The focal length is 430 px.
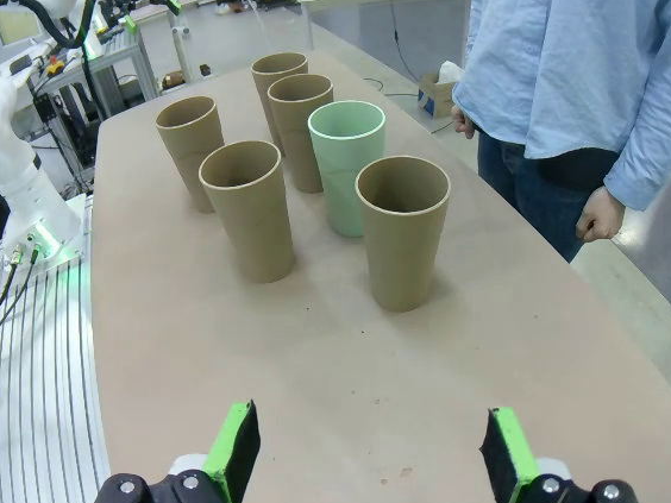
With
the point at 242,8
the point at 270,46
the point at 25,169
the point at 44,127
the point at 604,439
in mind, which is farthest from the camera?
the point at 242,8

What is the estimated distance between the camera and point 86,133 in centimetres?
234.7

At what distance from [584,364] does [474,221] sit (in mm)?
247

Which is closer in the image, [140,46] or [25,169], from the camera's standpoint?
[25,169]

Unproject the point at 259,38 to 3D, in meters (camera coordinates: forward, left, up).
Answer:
(3.937, 0.770, 2.176)

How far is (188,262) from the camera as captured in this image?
567 mm

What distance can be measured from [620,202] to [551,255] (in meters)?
0.190

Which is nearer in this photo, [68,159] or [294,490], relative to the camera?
[294,490]

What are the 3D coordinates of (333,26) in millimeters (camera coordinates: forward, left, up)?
(4196, 27, 2445)

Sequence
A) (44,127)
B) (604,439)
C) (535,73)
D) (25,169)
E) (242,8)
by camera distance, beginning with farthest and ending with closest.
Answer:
(242,8), (44,127), (25,169), (535,73), (604,439)

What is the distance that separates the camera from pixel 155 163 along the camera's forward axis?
754 mm

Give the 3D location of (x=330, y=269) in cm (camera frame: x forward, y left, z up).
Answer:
(53.3, 0.7, -2.2)

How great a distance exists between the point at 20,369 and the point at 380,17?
4175 millimetres

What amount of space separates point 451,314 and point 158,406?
1.138ft

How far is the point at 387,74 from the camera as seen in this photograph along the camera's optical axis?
3.097 metres

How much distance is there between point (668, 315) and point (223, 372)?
1.816 m

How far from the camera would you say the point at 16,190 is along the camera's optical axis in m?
0.699

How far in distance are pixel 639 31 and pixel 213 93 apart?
86.6cm

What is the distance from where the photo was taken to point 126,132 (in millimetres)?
868

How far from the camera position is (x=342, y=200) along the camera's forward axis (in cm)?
51.9

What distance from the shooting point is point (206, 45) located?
4.010 m

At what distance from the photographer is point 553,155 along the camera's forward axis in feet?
1.934

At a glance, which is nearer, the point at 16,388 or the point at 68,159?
the point at 16,388
